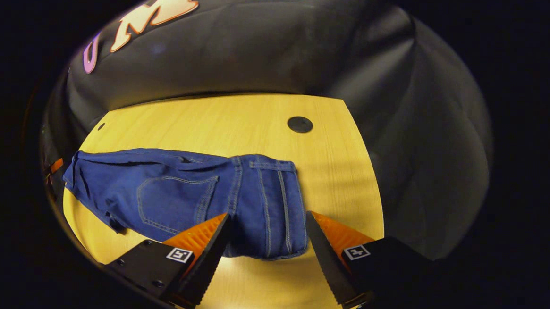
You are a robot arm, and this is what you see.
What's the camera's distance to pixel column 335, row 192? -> 0.222 m from the camera.
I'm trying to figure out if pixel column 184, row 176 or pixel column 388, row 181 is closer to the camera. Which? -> Pixel column 184, row 176 is in front.
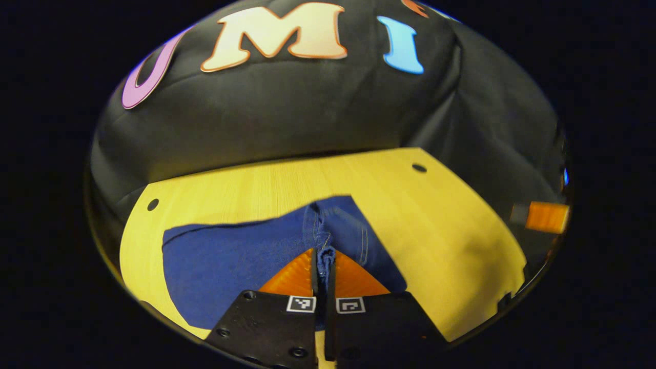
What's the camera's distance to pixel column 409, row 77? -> 0.274 m from the camera.
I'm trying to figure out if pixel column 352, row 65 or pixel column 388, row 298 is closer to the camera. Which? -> Pixel column 388, row 298 is in front.
